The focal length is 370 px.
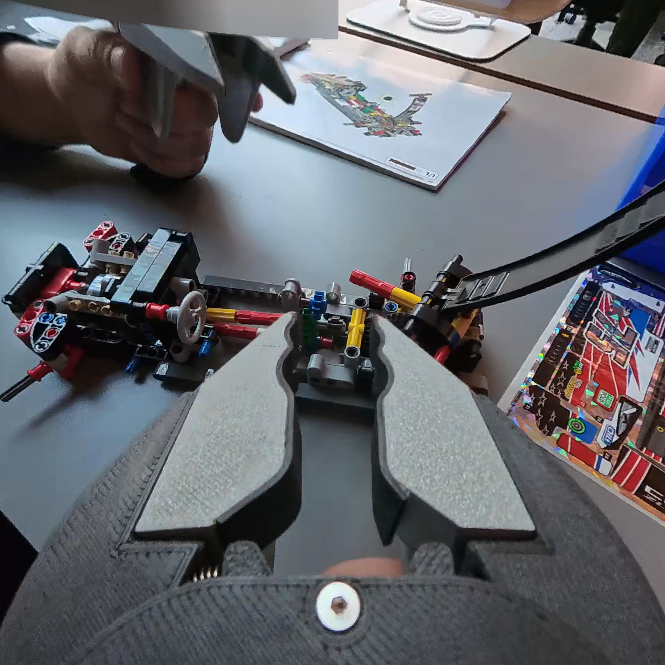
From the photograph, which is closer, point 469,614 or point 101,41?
point 469,614

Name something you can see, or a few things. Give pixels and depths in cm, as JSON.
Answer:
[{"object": "white instruction booklet", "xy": [396, 126], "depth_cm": 35.7}, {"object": "glossy sticker sheet", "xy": [657, 391], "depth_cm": 19.7}, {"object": "long black strip", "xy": [586, 244], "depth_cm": 11.9}, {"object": "grey table", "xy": [325, 211], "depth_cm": 28.3}, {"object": "grey steering wheel", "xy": [191, 315], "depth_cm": 16.0}, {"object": "brick-built model chassis", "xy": [231, 310], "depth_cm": 19.4}]

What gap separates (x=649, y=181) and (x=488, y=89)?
0.19m

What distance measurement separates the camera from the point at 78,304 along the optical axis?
6.98 inches

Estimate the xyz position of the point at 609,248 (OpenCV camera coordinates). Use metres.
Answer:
(0.081, -0.024, 0.109)

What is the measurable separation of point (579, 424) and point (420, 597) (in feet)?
0.58

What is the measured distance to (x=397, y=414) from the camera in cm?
8.7

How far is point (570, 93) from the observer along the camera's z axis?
1.367 ft

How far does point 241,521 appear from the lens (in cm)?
6.3

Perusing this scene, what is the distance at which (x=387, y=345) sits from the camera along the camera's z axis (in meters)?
0.11

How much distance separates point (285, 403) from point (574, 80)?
540 mm

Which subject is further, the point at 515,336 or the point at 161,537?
the point at 515,336

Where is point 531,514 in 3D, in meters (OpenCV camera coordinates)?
(0.036, 0.033, 0.064)

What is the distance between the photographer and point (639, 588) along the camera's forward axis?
0.173ft

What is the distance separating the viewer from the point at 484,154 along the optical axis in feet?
1.11

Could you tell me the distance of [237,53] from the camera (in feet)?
0.68

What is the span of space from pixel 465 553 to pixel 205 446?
0.06 metres
